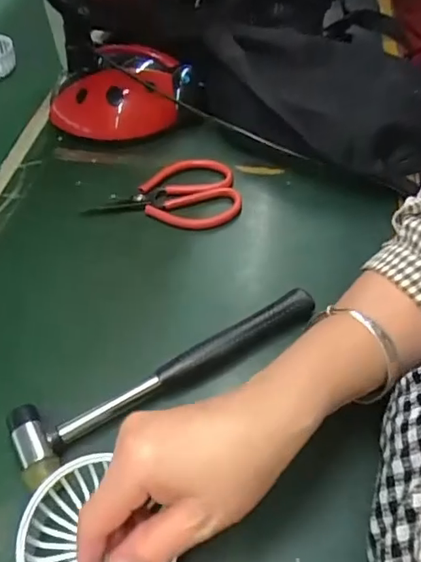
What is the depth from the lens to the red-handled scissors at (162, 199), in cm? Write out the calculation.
Opposite edges: (85, 211), (242, 210)
Physical span across the view ≈ 15.2 cm
Apparent span = √((242 − 85)² + (211 − 210)²) = 157 px
Focal length ≈ 520 px
Depth = focal length × physical span ÷ apparent span = 520 × 15.2 ÷ 157 = 50.3 cm
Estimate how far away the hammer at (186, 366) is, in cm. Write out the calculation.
Opposite edges: (20, 469), (306, 290)
Physical span across the view ≈ 24.9 cm
Apparent span = √((306 − 20)² + (469 − 290)²) = 337 px
Depth = focal length × physical span ÷ apparent span = 520 × 24.9 ÷ 337 = 38.4 cm
